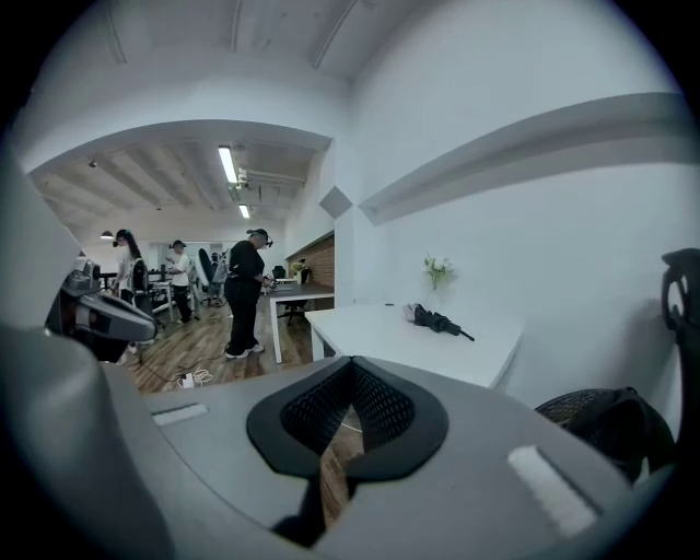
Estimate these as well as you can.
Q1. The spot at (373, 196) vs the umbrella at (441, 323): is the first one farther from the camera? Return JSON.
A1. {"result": true}

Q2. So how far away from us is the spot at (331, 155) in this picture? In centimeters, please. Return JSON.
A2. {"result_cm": 122}

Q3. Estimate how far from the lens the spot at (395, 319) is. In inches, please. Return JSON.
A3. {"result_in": 28}

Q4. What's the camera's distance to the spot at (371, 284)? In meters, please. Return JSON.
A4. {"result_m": 1.27}

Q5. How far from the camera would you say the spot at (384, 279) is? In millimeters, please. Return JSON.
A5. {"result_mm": 1207}

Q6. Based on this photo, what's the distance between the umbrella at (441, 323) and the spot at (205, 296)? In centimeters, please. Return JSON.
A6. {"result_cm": 592}

